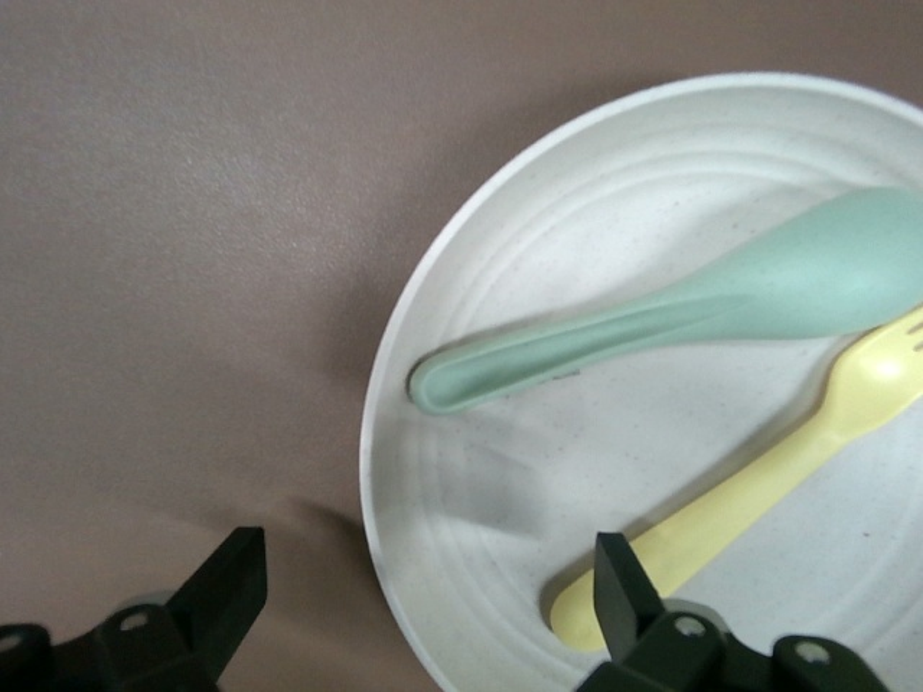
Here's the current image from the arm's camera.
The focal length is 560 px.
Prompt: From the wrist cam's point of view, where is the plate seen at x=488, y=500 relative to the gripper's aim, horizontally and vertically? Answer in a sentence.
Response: That's 17 millimetres to the right and 16 millimetres up.

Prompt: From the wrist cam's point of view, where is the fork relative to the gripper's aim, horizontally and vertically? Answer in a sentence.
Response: That's 131 millimetres to the right and 55 millimetres up.

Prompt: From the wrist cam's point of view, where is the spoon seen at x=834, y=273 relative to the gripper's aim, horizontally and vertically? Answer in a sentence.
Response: That's 106 millimetres to the right and 84 millimetres up.

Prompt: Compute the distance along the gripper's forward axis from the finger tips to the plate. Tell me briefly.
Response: 8 millimetres ahead.

